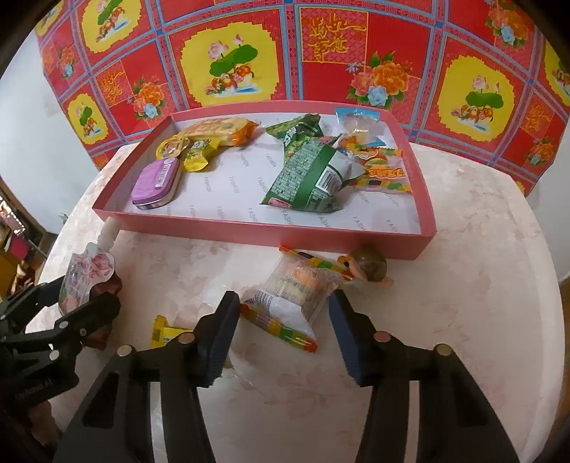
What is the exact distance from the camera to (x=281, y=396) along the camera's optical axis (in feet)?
0.32

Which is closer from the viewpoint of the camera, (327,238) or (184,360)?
(184,360)

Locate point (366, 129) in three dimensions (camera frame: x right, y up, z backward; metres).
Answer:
(0.082, 0.109, -0.190)

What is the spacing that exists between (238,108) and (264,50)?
81 millimetres

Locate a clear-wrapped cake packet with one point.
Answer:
(289, 292)

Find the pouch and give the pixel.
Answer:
(89, 271)

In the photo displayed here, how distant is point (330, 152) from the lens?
0.13m

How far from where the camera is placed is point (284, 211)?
0.17m

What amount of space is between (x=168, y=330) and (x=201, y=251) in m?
0.06

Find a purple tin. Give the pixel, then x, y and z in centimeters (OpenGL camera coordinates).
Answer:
(155, 182), at (-12.1, 5.2, -17.3)

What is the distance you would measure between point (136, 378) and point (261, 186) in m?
0.16

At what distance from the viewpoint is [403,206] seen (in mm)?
160

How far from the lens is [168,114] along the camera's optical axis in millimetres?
239

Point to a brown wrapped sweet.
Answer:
[369,267]

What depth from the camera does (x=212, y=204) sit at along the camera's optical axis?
17.4cm

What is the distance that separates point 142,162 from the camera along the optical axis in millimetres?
208

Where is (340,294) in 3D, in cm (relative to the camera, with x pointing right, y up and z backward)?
(2.8, -2.8, -10.6)

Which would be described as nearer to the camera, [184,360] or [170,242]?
[184,360]

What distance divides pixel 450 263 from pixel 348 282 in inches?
3.41

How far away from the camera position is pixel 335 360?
108mm

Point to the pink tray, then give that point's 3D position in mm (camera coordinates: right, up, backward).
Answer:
(249,232), at (-21, 4, -131)

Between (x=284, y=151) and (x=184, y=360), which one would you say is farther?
(x=284, y=151)

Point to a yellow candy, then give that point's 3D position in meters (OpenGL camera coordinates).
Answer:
(160,331), at (-0.075, -0.056, -0.108)
